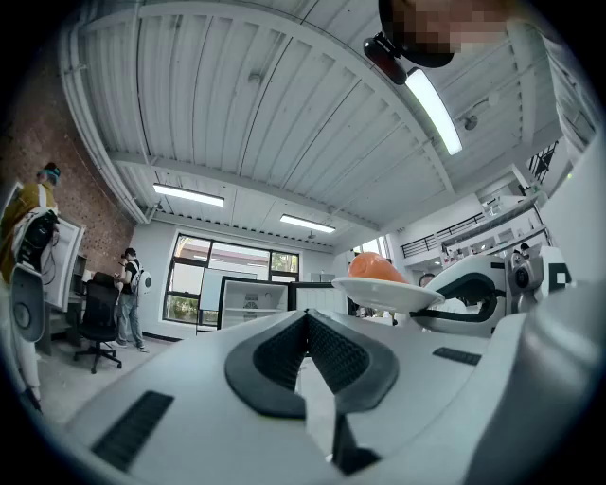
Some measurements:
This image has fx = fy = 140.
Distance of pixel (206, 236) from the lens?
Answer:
The z-distance from the camera to pixel (206, 236) is 337.5 centimeters.
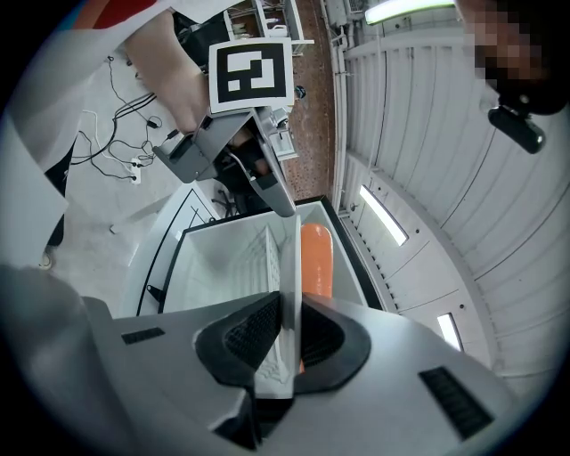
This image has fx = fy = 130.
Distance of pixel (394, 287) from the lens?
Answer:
The z-distance from the camera to pixel (394, 287) is 212.8 centimeters.
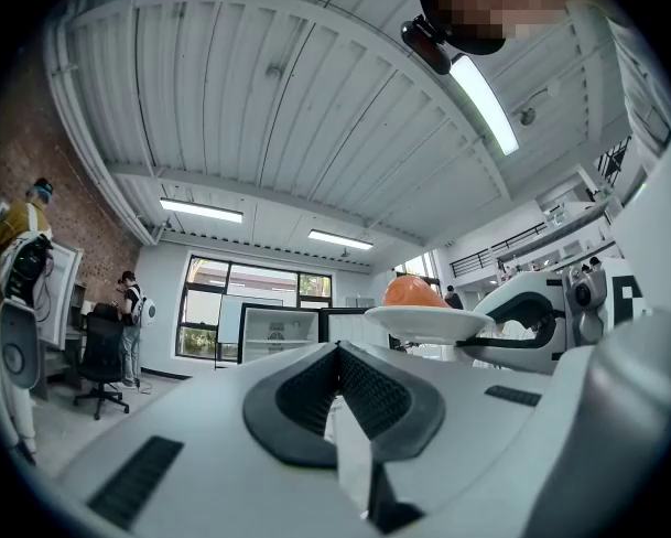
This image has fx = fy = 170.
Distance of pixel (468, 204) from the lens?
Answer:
The z-distance from the camera to pixel (468, 204) is 234.2 centimeters.
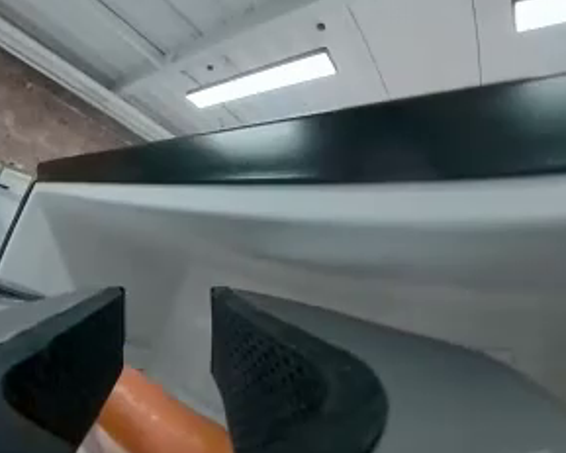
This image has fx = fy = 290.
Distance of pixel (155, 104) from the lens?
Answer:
The z-distance from the camera to pixel (155, 104) is 286.2 centimeters.
